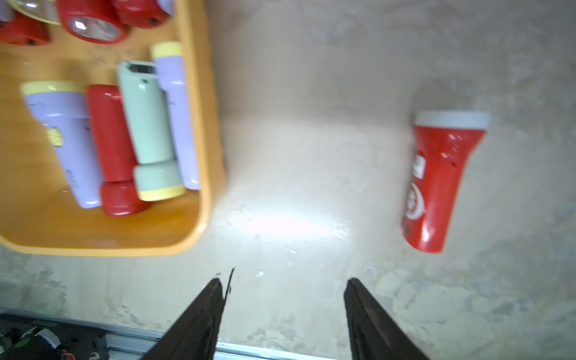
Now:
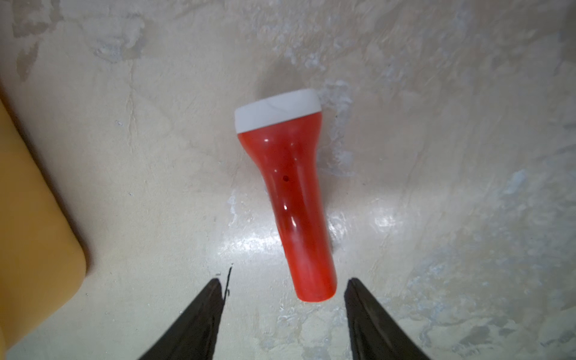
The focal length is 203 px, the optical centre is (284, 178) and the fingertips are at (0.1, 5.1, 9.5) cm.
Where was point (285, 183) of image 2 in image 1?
[451, 167]
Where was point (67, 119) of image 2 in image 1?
[255, 71]
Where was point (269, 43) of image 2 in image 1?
[442, 70]
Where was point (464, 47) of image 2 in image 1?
[567, 115]
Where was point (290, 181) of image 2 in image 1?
[455, 168]
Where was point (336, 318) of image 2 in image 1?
[410, 276]
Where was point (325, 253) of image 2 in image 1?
[448, 223]
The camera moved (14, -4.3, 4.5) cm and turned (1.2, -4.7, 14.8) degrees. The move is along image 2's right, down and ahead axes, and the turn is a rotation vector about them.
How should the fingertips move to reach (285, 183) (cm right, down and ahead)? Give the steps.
In image 1: (451, 167)
Lens distortion: small
With the camera's turn undone = (451, 167) rotated by (-1.2, 4.7, -14.8) degrees = (472, 123)
Shift in x = 472 - 285 = 187 px
Pixels from centre = 472 - 284 = 188 px
Depth = (focal length * move right - pixels from centre * move ahead) / shift = (203 * 14 - 188 * 4.5) / 187 = (2842 - 846) / 187 = 1996 / 187 = 10.7 cm
Right of the camera = (x - centre x) * depth / focal length = (285 - 284) * 10.7 / 203 = 0.1 cm
Down from the camera = (y - centre y) * depth / focal length = (183 - 178) * 10.7 / 203 = 0.3 cm
From the fingertips = (right, down, depth) - fingertips = (0.1, 0.3, 10.7) - (0.1, 5.1, 9.5) = (0.0, -4.8, 1.2) cm
If I closed now, would that point be between the fingertips? no
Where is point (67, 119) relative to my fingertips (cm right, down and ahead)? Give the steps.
In image 1: (255, 71)
Lens distortion: small
With the camera's turn undone = (255, 71) rotated by (-1.2, 4.7, -14.8) degrees = (247, 86)
Shift in x = 247 - 67 = 180 px
Pixels from centre = 247 - 284 = -37 px
Depth = (focal length * move right - pixels from centre * move ahead) / shift = (203 * 14 - (-37) * 4.5) / 180 = (2842 - (-166.5)) / 180 = 3008.5 / 180 = 16.7 cm
Right of the camera: about -18.0 cm
Down from the camera: about -4.5 cm
From the fingertips = (right, down, depth) - fingertips = (-18.0, -4.5, 16.7) - (0.1, 5.1, 9.5) = (-18.1, -9.6, 7.2) cm
If I closed now, would that point be between the fingertips? no
